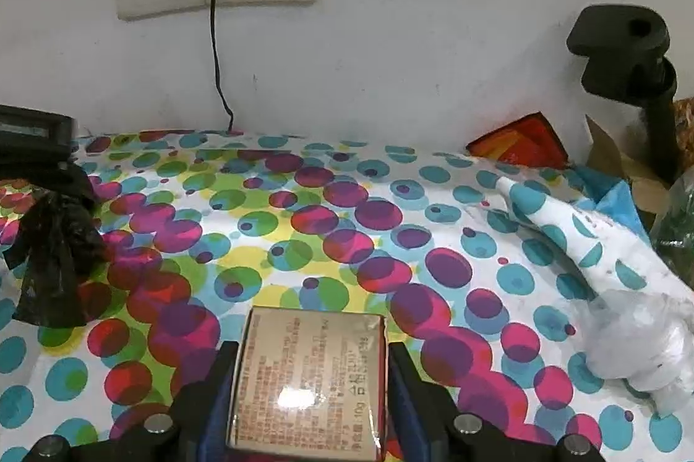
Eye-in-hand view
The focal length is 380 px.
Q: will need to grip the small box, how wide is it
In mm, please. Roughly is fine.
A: Roughly 41 millimeters.
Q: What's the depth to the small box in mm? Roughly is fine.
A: Roughly 95 millimeters.
